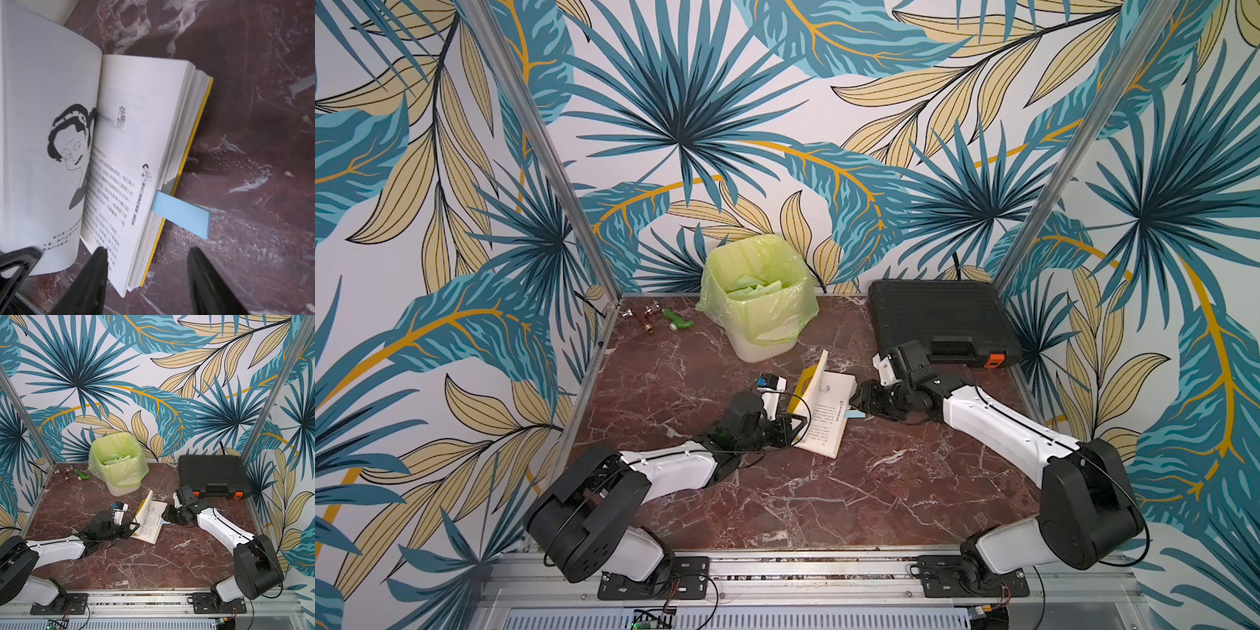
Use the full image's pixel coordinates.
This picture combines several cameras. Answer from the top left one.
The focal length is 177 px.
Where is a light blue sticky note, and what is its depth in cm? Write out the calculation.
Position in the image: (181, 214)
Edges: (153, 197), (209, 227)
Size in the image = √((209 - 153)² + (227 - 197)²) = 64 px
True size ≈ 4.9 cm
Depth = focal length · true size / size in the image = 177 · 4.9 / 64 = 13.6 cm
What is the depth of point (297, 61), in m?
0.130
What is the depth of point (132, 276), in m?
0.181
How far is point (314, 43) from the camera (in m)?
0.125
